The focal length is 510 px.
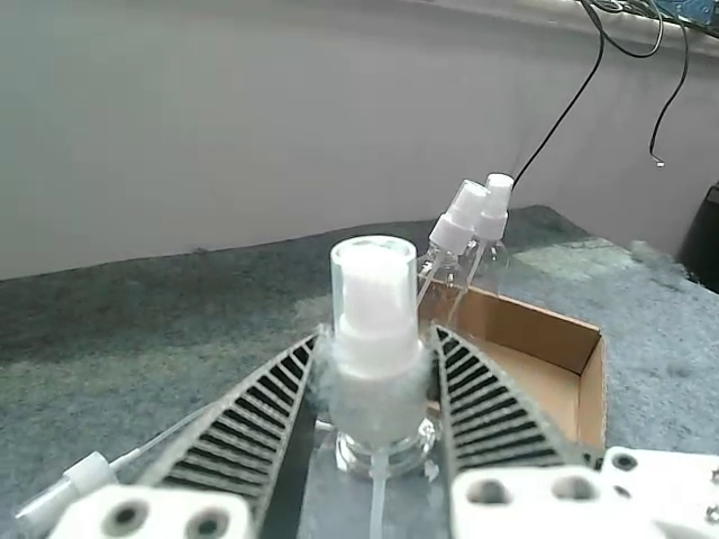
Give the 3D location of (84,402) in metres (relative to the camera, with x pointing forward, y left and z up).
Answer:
(0.302, 0.163, -0.079)

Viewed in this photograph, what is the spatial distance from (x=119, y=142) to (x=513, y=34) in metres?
0.431

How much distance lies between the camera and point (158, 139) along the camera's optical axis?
1.373ft

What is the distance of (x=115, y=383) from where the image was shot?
0.320m

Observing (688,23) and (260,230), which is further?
(688,23)

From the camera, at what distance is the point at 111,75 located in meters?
0.378

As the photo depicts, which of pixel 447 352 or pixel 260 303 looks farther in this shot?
pixel 260 303

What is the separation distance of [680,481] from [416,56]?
0.484 m

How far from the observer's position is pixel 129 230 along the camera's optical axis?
17.34 inches

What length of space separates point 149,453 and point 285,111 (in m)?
0.315

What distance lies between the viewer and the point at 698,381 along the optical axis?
1.381ft

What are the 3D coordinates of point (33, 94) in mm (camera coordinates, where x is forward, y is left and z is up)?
(357, 230, 123)

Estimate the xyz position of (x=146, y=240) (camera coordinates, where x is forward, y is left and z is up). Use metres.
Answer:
(0.453, 0.190, 0.026)

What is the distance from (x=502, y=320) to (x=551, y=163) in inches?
15.44

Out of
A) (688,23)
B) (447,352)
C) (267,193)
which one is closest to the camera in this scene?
(447,352)

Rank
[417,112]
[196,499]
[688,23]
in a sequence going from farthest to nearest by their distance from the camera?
[688,23]
[417,112]
[196,499]

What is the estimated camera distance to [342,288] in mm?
108

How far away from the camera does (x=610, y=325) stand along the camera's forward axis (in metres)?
0.481

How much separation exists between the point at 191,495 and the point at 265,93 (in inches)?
16.67

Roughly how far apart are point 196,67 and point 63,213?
0.157 m

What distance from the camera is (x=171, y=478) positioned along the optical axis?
8.5 centimetres

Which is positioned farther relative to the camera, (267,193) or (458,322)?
(267,193)

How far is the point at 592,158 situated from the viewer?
760 mm
